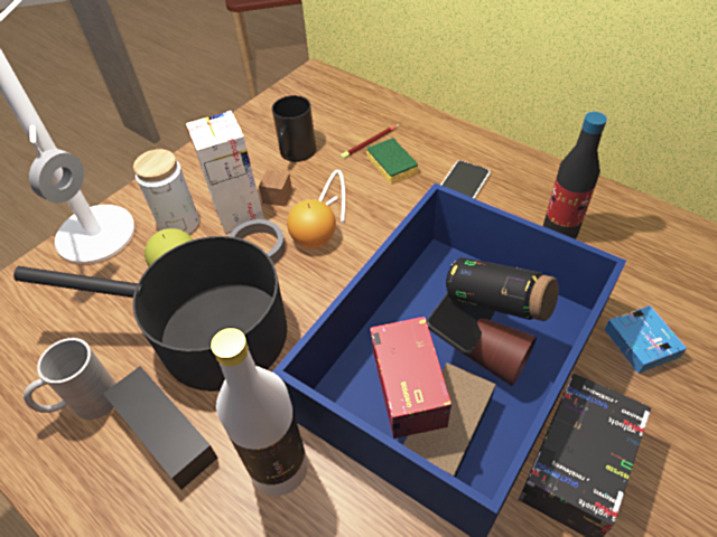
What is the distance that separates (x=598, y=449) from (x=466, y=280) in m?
0.26

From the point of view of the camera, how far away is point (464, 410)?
29.61 inches

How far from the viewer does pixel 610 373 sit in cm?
82.5

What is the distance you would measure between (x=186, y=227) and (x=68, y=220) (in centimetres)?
22.6

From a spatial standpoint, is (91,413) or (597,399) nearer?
(597,399)

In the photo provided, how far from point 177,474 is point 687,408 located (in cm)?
67.1

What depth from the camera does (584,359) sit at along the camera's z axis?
33.08 inches

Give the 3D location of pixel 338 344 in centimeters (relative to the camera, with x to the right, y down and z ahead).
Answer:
(-2.8, 10.8, 83.5)

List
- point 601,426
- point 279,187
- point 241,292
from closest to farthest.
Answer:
1. point 601,426
2. point 241,292
3. point 279,187

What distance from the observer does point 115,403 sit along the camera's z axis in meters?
0.78

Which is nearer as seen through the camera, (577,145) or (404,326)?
(404,326)

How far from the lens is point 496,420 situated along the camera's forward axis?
0.79 m

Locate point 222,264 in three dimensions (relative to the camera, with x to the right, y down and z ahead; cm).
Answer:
(-21.3, -0.6, 91.7)

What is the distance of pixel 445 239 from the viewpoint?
0.98 m

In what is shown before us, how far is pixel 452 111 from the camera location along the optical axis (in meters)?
1.21

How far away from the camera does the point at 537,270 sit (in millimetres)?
901

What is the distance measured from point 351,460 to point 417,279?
1.028 feet
